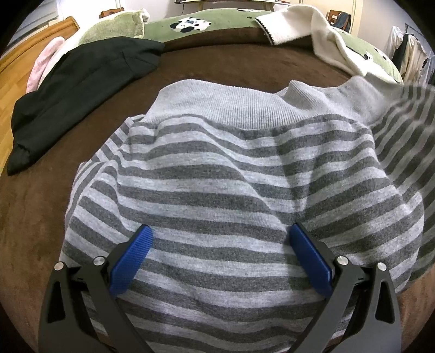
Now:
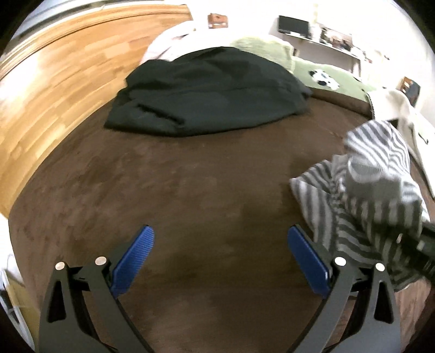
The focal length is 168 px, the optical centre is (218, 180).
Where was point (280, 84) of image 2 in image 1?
[114, 56]
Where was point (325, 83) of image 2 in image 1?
[191, 28]
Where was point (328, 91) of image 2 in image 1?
[195, 34]
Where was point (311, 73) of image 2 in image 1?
[174, 25]
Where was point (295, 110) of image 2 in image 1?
[132, 75]
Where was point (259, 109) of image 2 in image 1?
[90, 96]
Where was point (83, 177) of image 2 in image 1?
out of view
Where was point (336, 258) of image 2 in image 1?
on the gripper
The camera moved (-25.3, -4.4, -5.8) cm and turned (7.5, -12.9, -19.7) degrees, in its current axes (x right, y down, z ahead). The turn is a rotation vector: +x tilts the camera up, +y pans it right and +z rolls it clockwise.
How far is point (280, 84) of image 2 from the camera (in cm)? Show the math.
In image 1: (114, 56)
Lens distortion: too large to triangulate
Depth by eye ≈ 40.2 cm
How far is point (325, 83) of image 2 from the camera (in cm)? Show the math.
In image 1: (191, 28)
Lens distortion: too large to triangulate
Depth by eye ≈ 47.5 cm
